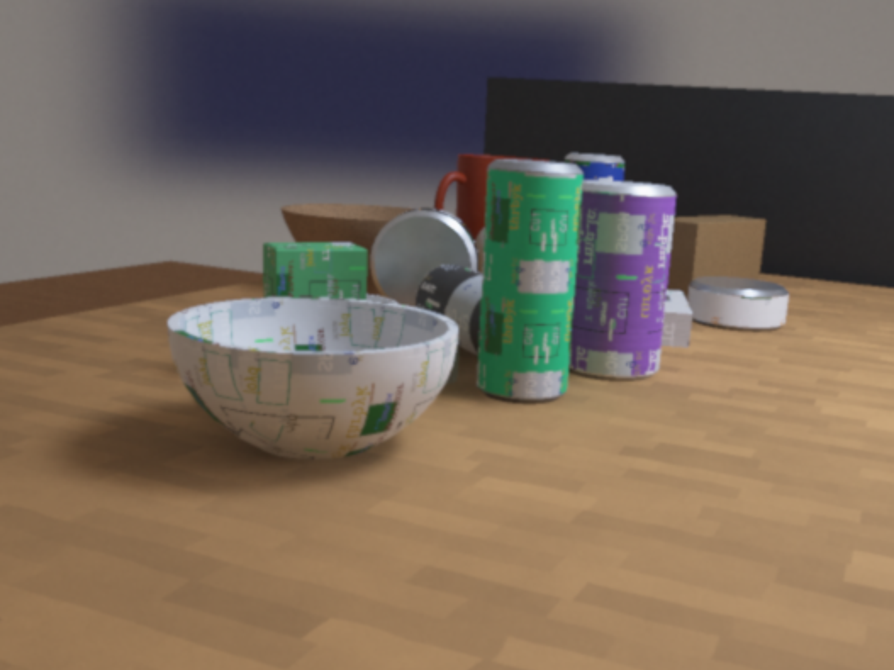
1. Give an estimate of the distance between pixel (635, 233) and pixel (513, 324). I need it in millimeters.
108
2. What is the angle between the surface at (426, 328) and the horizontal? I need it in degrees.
85
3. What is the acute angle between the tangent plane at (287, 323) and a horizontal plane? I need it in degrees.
80
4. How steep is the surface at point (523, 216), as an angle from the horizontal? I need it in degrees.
90
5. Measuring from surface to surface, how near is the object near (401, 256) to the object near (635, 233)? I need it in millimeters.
145
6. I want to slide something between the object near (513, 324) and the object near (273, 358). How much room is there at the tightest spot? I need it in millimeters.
54
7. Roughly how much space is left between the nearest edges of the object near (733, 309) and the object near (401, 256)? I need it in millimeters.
185
